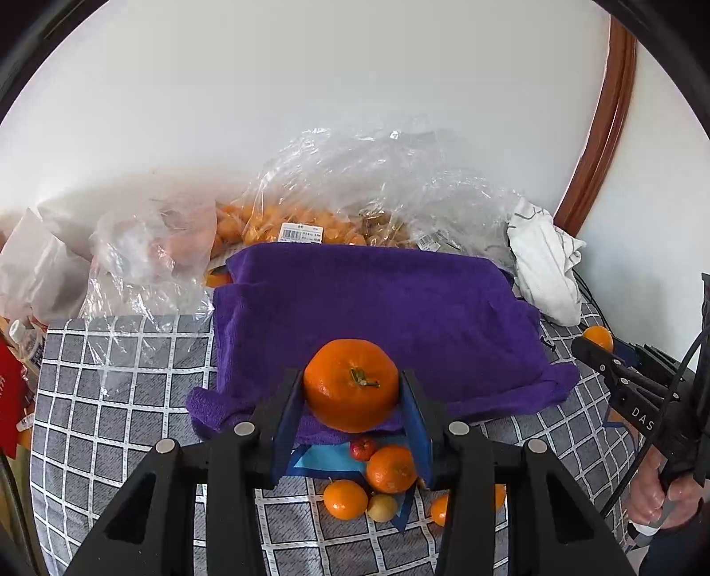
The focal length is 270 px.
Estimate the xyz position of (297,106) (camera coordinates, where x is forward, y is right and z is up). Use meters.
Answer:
(0.303, -0.076, 0.285)

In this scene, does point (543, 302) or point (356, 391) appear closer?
point (356, 391)

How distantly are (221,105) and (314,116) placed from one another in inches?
5.47

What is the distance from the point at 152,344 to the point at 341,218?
0.927 ft

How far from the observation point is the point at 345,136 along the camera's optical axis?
28.2 centimetres

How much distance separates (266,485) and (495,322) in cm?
34.1

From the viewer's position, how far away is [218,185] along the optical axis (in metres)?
0.361

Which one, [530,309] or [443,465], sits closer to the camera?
[443,465]

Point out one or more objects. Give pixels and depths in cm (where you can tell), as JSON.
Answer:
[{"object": "purple towel", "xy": [377, 310], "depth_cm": 30.7}, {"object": "checked cloth", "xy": [111, 398]}, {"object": "orange tangerine", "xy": [351, 384], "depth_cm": 10.2}]

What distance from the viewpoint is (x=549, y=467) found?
51mm

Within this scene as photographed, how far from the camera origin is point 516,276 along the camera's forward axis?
15.85 inches

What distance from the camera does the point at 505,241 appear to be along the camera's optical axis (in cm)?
44.4

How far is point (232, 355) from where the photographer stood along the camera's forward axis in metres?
0.205

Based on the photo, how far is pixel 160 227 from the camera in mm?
255

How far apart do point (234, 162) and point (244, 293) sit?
24.0cm

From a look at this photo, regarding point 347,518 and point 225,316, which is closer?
point 347,518

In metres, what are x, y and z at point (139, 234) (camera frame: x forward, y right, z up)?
(0.240, -0.247, 0.086)

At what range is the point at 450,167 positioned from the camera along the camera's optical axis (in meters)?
0.372
